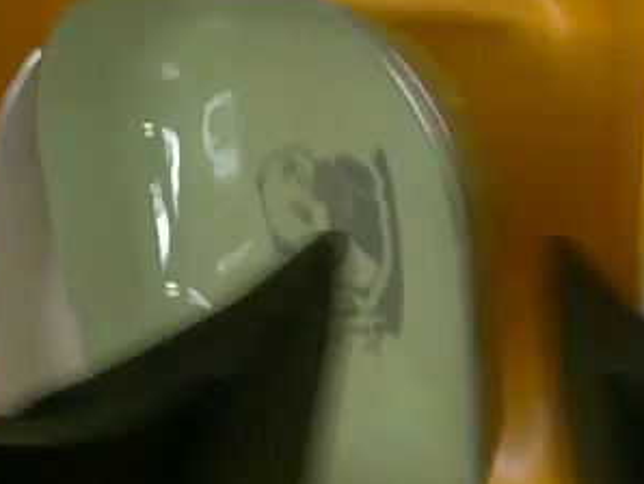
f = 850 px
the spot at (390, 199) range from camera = 21 centimetres
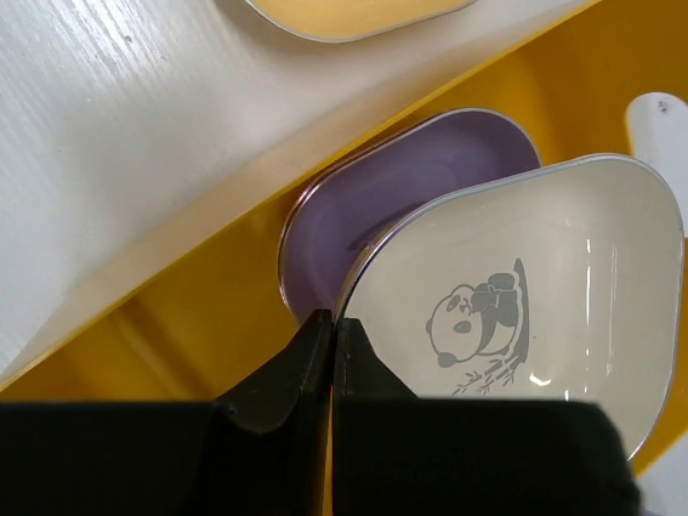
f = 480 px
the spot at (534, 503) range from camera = 3 centimetres
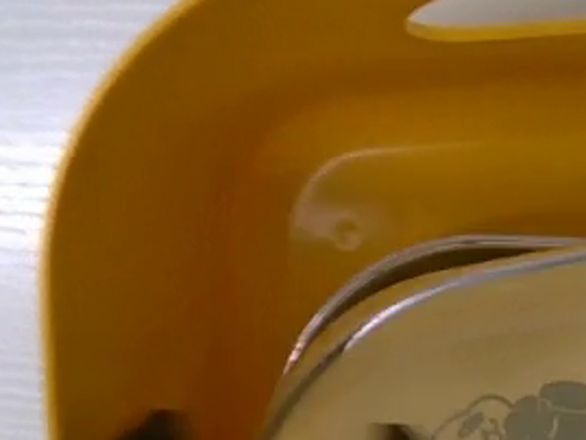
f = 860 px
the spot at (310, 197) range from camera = 24 centimetres
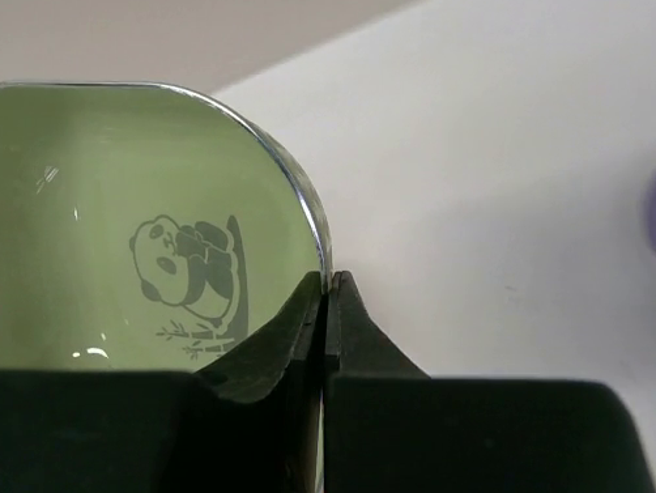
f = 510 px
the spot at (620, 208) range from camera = 36 centimetres
